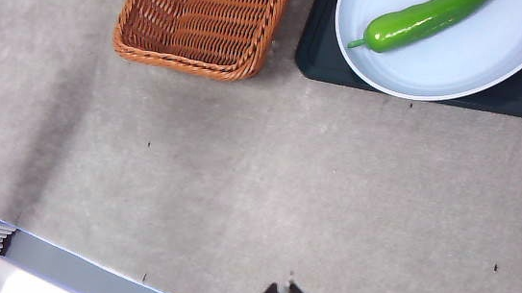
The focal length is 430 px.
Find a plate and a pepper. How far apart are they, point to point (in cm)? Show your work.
Plate: pixel (467, 60), depth ≈ 39.7 cm
Pepper: pixel (429, 14), depth ≈ 38.9 cm
Offset across the image ≈ 5.3 cm
Depth offset = 39.7 - 38.9 = 0.8 cm
Distance = √(offset across the image² + depth offset²) = √(5.3² + 0.8²) = 5.4 cm
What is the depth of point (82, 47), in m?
0.59
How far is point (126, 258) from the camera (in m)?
0.49
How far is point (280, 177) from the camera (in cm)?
44.3
